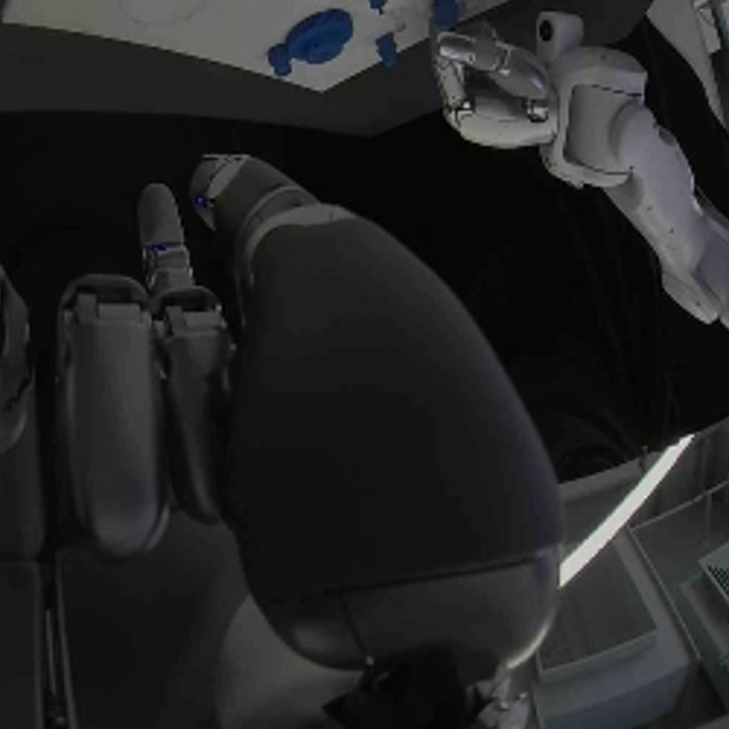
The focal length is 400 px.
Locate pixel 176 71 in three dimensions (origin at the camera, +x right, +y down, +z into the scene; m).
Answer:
(-0.158, -0.206, 0.272)

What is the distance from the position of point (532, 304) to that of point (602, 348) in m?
0.296

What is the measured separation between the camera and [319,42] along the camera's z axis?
282mm

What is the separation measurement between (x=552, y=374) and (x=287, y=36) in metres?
1.105

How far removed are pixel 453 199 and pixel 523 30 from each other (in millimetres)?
612

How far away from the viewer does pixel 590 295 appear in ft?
3.727

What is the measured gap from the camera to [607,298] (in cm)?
115.1

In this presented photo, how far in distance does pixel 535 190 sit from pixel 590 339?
402 mm

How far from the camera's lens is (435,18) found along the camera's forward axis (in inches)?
11.30

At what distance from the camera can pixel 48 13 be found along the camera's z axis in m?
0.128

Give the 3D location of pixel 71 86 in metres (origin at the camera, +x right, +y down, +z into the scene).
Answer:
(-0.227, -0.174, 0.213)

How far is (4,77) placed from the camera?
15.6 cm

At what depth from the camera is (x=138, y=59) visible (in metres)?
0.228

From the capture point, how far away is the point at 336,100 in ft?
1.730

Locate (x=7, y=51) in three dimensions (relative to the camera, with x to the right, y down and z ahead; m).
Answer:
(-0.220, -0.154, 0.138)

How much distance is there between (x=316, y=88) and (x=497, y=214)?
76.7 cm

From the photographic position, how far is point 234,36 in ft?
0.809
